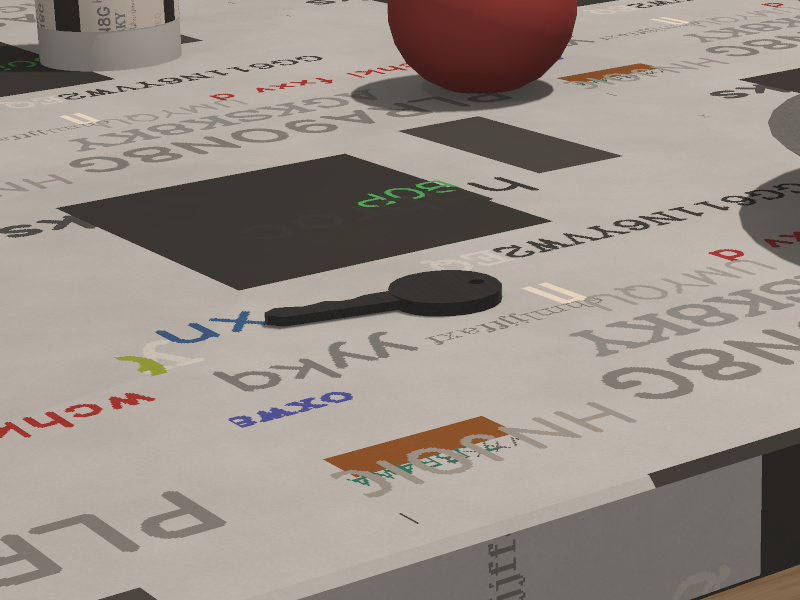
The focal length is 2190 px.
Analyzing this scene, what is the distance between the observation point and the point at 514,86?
0.751 metres

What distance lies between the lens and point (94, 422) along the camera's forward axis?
460mm

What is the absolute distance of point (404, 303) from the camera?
52.4 cm

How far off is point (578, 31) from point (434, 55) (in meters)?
0.146

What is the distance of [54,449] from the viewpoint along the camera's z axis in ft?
1.462

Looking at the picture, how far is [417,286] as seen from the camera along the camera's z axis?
53.4 cm

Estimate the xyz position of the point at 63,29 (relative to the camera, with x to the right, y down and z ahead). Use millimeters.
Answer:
(-127, -102, 823)

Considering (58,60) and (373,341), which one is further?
(58,60)

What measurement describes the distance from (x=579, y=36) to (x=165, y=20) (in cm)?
16.2

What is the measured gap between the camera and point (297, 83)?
0.790m

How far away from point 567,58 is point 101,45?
17.5 cm

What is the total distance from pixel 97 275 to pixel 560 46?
0.239m

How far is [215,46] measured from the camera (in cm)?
86.5

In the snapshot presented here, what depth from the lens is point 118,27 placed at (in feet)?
2.692

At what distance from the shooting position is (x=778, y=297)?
526 mm

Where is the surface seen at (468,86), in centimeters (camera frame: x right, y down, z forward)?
(2.3, -7.3, 74.5)

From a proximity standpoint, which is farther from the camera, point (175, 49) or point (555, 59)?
point (175, 49)

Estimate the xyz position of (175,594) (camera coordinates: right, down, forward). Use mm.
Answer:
(-39, 51, 377)

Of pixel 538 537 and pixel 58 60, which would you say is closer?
pixel 538 537

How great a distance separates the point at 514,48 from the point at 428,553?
365 mm

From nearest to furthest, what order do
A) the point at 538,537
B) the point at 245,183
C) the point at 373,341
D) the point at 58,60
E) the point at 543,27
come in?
the point at 538,537
the point at 373,341
the point at 245,183
the point at 543,27
the point at 58,60

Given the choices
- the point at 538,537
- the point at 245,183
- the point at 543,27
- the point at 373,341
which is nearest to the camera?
the point at 538,537
